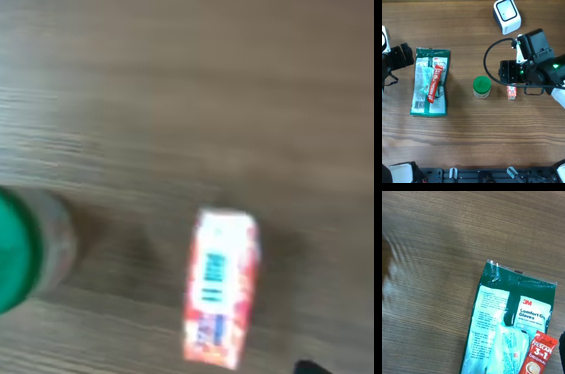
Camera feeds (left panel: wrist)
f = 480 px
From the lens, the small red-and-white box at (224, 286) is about 9.0 inches away.
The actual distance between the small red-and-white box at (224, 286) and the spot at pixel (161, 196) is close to 3.0 inches.
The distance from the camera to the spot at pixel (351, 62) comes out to 11.1 inches.
